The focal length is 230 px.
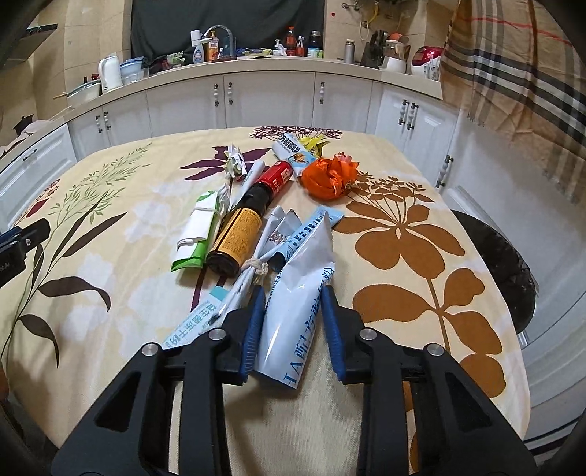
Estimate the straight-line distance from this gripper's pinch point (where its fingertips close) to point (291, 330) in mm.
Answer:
32

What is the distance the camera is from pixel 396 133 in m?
0.87

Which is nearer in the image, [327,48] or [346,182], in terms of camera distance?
[346,182]

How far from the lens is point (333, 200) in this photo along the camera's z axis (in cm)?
22.2

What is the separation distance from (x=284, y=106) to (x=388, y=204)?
3.210ft

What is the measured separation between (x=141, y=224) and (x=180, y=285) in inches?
3.78

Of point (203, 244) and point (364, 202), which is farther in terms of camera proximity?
point (364, 202)

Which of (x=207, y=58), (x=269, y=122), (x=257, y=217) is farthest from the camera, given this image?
(x=207, y=58)

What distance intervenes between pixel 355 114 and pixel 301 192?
3.376ft

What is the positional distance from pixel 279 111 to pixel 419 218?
1.01m

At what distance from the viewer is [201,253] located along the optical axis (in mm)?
138

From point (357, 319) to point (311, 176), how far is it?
148mm

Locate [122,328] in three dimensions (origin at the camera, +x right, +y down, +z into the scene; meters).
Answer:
(-0.114, 0.062, 0.109)

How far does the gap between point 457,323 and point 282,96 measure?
1115 mm

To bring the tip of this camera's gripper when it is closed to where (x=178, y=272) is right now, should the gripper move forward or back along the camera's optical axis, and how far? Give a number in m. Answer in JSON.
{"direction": "forward", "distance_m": 0.020}

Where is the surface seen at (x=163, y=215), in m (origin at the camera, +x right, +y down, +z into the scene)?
(-0.130, -0.021, 0.197)

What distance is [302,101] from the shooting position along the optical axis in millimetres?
966

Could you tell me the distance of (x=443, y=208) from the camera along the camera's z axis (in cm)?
22.2

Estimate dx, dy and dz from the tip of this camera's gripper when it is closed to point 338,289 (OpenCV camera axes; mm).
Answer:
(29, -1, 16)

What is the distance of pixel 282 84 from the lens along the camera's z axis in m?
0.90

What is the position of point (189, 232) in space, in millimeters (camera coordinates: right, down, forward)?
(-72, -2, 143)

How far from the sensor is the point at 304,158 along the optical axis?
0.25 m

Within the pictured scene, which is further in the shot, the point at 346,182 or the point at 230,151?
the point at 230,151

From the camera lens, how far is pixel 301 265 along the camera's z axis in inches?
5.00

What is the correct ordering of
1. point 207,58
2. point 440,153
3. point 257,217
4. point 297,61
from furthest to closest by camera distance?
point 207,58, point 297,61, point 440,153, point 257,217

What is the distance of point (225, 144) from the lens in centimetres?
33.7

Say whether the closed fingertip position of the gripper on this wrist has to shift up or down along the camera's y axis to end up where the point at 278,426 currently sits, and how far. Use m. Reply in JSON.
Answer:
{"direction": "down", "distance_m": 0.056}
